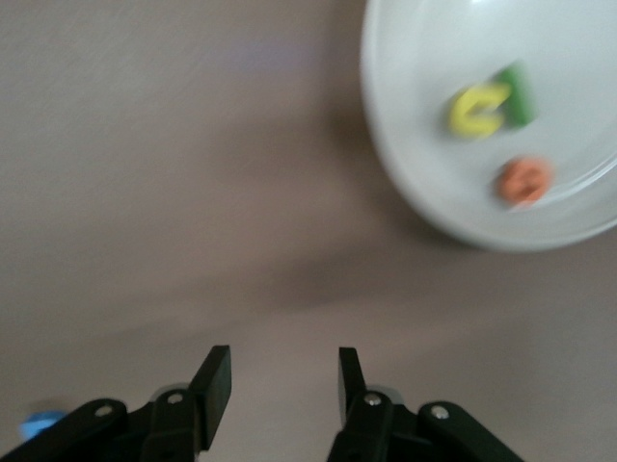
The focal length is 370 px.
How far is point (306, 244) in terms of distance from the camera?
21.7cm

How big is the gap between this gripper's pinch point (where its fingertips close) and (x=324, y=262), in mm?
74

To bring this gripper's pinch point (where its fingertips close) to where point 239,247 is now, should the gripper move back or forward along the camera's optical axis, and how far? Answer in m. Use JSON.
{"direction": "forward", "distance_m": 0.050}

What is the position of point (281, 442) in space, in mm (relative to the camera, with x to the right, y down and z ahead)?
(-21, 152, 268)

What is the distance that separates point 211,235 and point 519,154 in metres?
0.177

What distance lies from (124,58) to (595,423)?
405 mm

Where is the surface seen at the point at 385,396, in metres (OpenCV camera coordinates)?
(0.023, 0.051, 0.116)

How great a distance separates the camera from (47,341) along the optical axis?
0.222 m

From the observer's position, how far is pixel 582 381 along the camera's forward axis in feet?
0.900

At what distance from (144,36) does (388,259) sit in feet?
0.570

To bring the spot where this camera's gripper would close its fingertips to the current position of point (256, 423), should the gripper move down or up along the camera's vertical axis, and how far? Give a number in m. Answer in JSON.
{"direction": "down", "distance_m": 0.074}

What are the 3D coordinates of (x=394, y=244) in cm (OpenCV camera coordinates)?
(5.0, 0.7, 22.3)

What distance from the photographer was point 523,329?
253 mm

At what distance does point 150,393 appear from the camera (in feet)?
0.794

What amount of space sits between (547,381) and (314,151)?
0.241 meters

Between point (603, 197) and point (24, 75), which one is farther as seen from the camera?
point (603, 197)

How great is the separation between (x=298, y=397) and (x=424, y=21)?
23.7cm

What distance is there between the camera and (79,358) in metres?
0.228

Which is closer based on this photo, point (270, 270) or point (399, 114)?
point (399, 114)

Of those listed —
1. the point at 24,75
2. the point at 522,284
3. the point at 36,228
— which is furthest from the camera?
the point at 522,284

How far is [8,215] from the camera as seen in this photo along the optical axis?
0.195 metres

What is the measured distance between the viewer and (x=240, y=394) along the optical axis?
0.250m

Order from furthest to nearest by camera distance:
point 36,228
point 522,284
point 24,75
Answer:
point 522,284
point 36,228
point 24,75

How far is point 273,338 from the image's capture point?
0.237 m

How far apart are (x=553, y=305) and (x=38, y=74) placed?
1.070ft

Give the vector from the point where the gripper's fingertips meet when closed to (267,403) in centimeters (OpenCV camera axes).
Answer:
(-1.9, 5.8, 9.1)
